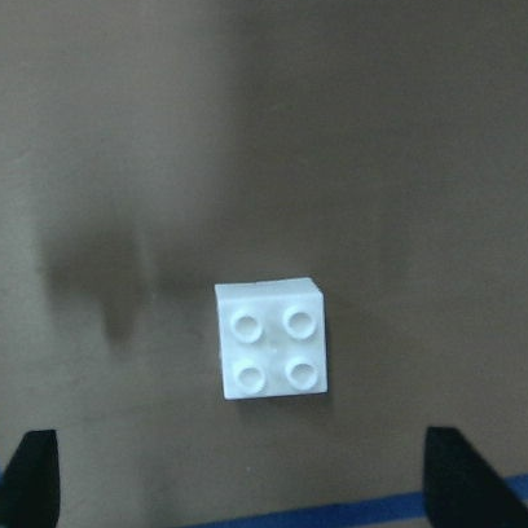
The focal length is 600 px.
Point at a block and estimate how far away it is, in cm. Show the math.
Location: (273, 338)
Edge pixels: (268, 281), (276, 395)
Size in the image = sqrt((276 - 268)**2 + (395 - 281)**2) = 114 px
Real size ~ 3.3 cm
Depth = focal length * real size / size in the image = 600 * 3.3 / 114 = 17.4 cm
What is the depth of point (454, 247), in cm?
18.5
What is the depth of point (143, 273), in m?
0.186
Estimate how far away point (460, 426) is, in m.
0.195
